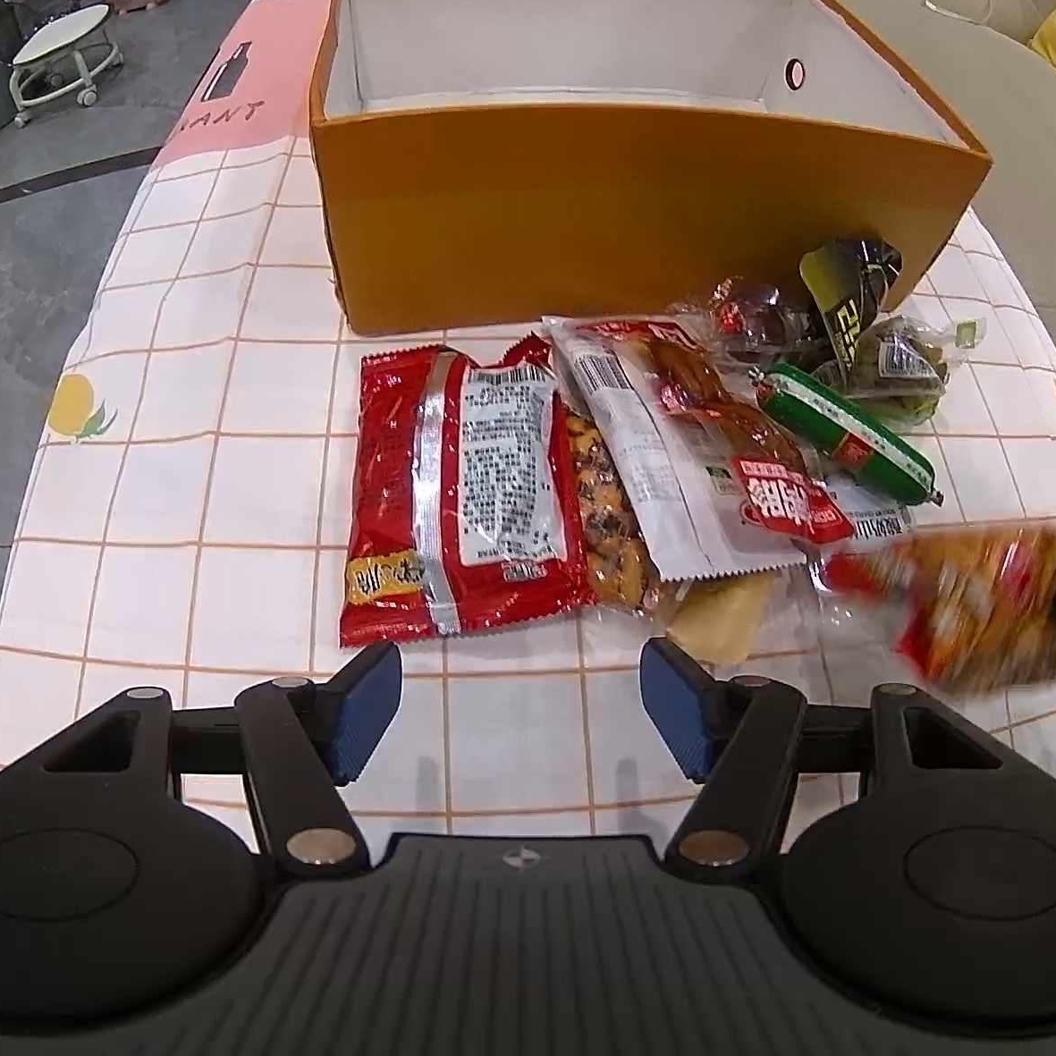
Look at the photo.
Which is the wider of the two in real life, the orange box located at (578, 129) or the red snack pouch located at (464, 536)?
Answer: orange box
Toward which side of the frame must the white packet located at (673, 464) be moved to get to the red snack pouch? Say left or right.
Answer: left
To get to the orange box located at (578, 129), does the red snack pouch need to travel up or down in the frame?
Answer: up
To put the orange box located at (578, 129) at the white packet, which way in the frame must it move? Answer with up or down.
Answer: down
